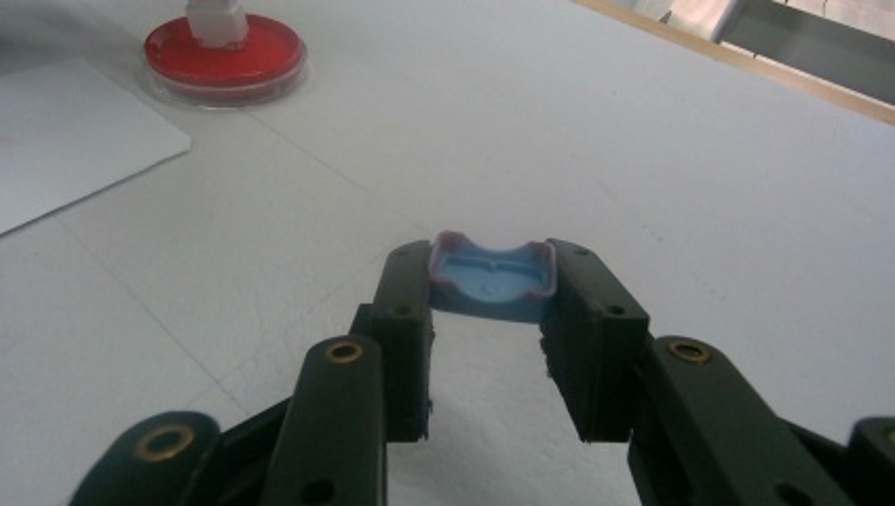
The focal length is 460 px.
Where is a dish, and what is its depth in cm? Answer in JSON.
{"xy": [224, 55], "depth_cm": 23.2}
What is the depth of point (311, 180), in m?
0.20
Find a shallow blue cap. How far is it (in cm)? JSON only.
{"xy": [492, 277], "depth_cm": 8.3}
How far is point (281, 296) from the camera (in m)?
0.16
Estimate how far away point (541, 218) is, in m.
0.20
